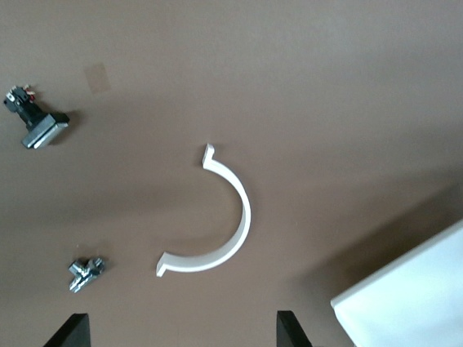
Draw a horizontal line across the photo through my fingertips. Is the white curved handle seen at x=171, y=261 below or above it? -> above
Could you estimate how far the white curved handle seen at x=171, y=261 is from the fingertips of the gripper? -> about 0.280 m
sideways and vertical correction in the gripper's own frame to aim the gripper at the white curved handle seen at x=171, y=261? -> left by 0.037 m, then down by 0.048 m
